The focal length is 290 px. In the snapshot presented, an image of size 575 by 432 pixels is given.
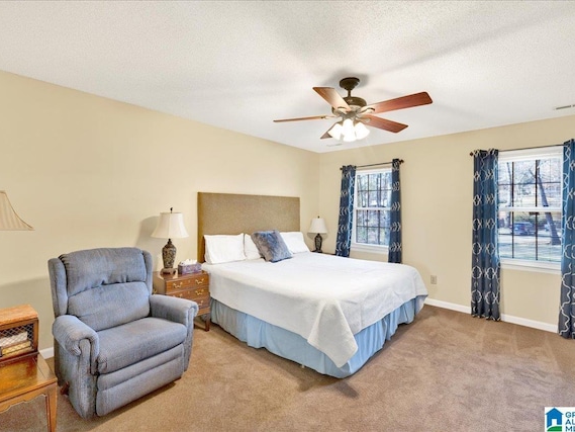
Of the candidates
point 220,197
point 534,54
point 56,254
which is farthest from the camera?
point 220,197

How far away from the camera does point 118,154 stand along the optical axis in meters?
3.14

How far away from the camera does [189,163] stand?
3778mm

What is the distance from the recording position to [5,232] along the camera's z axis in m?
2.49

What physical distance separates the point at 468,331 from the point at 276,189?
3.31 metres

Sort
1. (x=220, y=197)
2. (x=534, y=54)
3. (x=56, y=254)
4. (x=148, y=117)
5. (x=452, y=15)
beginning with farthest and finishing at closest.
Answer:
(x=220, y=197)
(x=148, y=117)
(x=56, y=254)
(x=534, y=54)
(x=452, y=15)

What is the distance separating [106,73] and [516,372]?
4378 millimetres

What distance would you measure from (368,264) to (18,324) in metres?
3.37

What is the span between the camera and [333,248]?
219 inches

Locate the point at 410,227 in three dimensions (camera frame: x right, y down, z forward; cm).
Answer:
(194, 18, 458)

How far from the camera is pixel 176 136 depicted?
3631mm

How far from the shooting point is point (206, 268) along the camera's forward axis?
3508 millimetres

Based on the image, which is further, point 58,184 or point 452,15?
point 58,184

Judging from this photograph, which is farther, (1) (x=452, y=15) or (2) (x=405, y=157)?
(2) (x=405, y=157)

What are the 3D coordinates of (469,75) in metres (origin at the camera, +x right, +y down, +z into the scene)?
(1.52, -1.17, 2.44)

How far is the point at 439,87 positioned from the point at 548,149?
6.43ft

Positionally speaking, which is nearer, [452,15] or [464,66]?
[452,15]

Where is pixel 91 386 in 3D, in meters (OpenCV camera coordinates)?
(-1.25, 1.09, 1.85)

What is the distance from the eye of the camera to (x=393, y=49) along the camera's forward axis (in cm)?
204

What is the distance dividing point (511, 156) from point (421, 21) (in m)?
2.90

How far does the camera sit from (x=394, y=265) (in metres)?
3.67

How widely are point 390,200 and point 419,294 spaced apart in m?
1.69

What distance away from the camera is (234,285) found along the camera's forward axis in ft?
10.2
